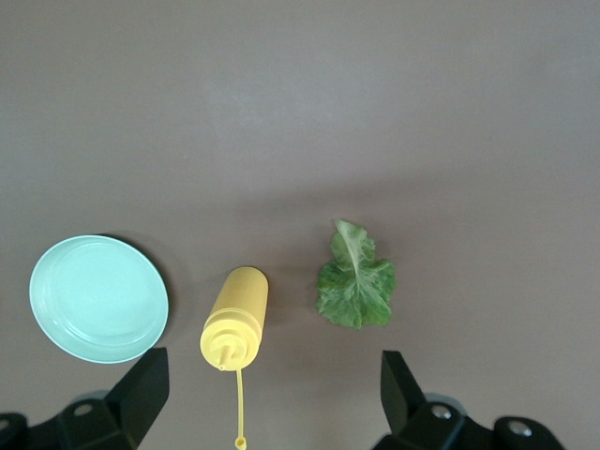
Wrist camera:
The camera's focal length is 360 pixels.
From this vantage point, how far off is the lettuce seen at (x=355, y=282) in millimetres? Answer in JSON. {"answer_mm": 519}
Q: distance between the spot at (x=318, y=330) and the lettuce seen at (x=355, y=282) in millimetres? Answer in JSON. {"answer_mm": 102}
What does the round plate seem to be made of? It seems to be made of plastic.
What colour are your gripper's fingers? Black
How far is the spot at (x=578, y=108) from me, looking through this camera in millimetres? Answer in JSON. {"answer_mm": 480}
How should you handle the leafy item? Grip it gently to avoid crushing it.
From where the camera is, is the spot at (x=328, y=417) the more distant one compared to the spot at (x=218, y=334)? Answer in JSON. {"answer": true}
